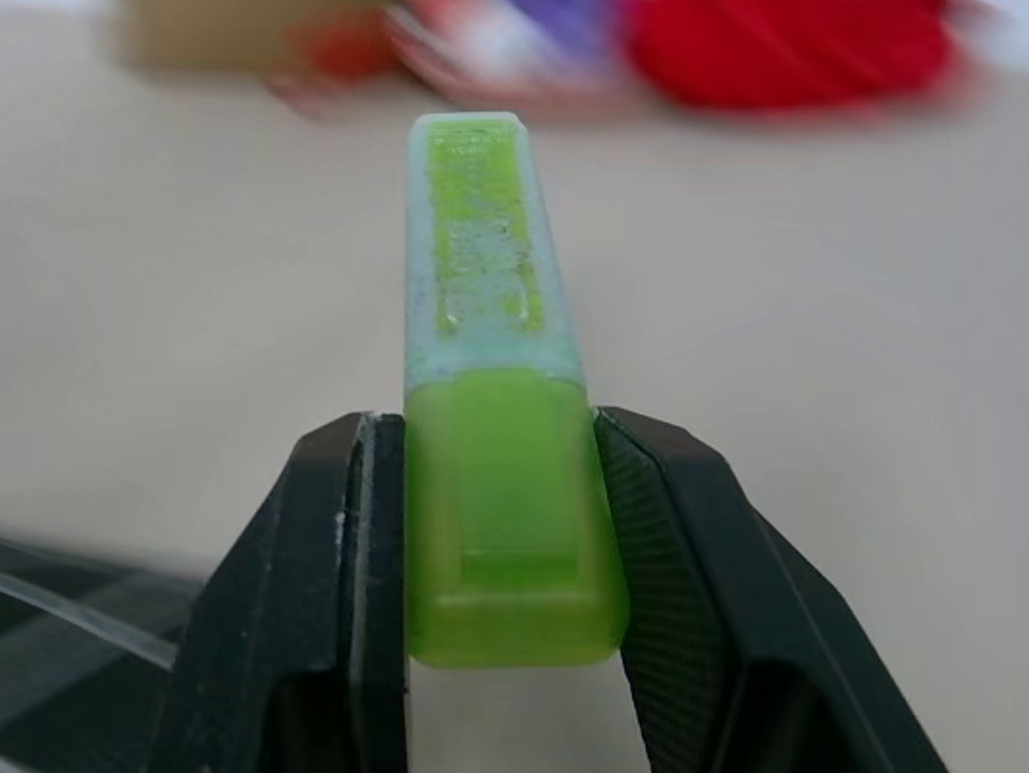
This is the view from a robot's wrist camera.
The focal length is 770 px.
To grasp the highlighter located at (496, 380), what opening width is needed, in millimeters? Close to 22mm.
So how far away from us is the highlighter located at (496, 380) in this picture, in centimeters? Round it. That's 9cm.
